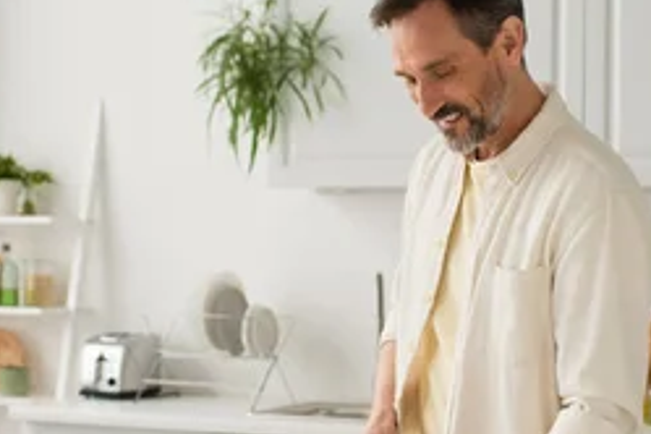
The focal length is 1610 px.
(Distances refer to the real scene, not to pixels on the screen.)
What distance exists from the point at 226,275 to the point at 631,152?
128 centimetres

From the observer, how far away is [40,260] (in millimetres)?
5153

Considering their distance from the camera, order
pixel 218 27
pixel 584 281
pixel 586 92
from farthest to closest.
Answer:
pixel 218 27, pixel 586 92, pixel 584 281

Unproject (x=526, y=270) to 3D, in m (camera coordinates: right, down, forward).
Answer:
(0.27, 0.07, 2.20)

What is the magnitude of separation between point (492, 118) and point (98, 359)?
8.33 ft

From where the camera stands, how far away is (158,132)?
5009 mm

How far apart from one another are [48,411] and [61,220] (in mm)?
919

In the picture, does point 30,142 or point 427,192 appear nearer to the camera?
point 427,192

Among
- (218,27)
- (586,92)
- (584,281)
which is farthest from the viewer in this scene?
(218,27)

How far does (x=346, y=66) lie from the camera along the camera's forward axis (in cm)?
434

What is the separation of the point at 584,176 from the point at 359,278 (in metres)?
2.54

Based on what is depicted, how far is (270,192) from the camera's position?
4.84 meters

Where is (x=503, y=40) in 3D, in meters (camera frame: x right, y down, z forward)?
(0.25, -0.24, 2.24)

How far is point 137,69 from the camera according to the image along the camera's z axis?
16.6ft

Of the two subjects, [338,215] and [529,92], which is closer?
[529,92]

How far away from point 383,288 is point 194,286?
0.61 m

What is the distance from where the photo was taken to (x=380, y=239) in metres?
4.68

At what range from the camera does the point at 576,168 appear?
2.19 m

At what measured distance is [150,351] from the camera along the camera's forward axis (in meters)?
4.65

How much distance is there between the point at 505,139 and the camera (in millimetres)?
2315

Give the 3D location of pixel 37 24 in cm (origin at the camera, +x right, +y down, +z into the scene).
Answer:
(-92, -62, 521)

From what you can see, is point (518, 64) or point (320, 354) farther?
point (320, 354)

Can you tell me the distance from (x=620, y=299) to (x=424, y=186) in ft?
1.56
